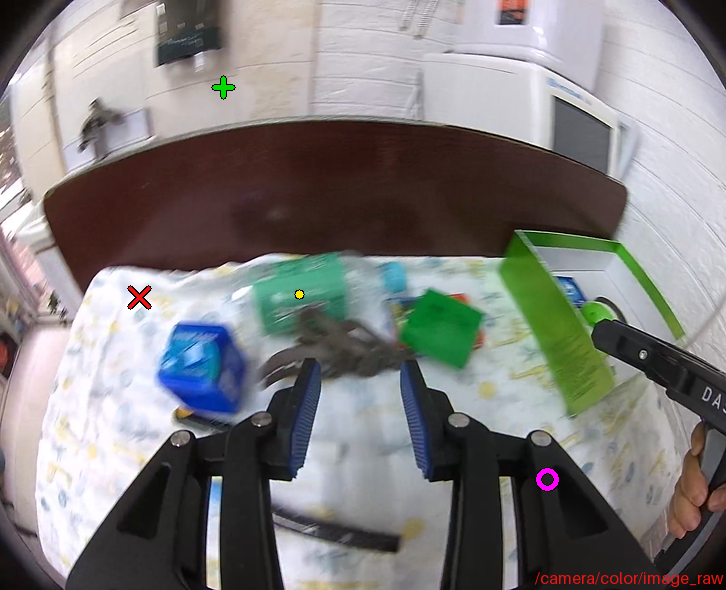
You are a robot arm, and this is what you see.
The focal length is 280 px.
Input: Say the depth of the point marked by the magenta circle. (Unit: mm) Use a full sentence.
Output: Relative to the camera, the point marked by the magenta circle sits at a depth of 47 mm.
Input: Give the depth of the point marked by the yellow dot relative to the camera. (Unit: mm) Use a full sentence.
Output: The range from the camera to the point marked by the yellow dot is 223 mm.
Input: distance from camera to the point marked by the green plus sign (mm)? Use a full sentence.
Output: The point marked by the green plus sign appears at a camera distance of 492 mm.
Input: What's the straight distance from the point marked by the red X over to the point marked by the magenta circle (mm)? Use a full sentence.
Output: The point marked by the red X and the point marked by the magenta circle sit about 391 mm from each other.
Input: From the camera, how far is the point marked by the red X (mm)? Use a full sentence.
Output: Seen from the camera, the point marked by the red X lies at a depth of 261 mm.
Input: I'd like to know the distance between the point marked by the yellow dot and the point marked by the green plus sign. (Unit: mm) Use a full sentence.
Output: The vector from the point marked by the yellow dot to the point marked by the green plus sign has a length of 672 mm.
